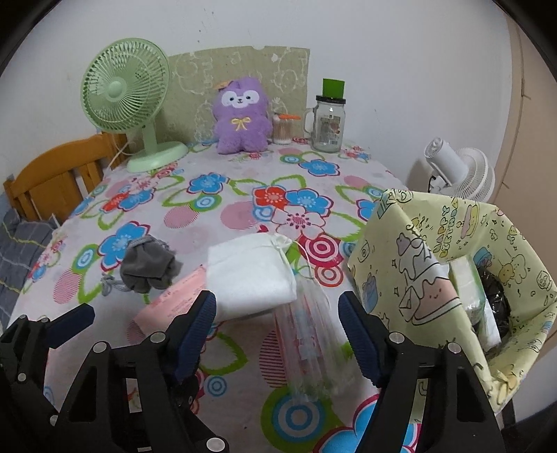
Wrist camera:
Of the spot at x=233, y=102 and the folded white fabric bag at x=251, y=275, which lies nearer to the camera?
folded white fabric bag at x=251, y=275
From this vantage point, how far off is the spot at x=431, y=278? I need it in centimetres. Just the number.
8.7
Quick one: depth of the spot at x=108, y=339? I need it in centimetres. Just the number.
13.9
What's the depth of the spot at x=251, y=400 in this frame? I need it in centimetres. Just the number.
12.0
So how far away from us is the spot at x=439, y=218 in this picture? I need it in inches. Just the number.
6.0
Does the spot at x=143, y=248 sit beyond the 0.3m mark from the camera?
nope
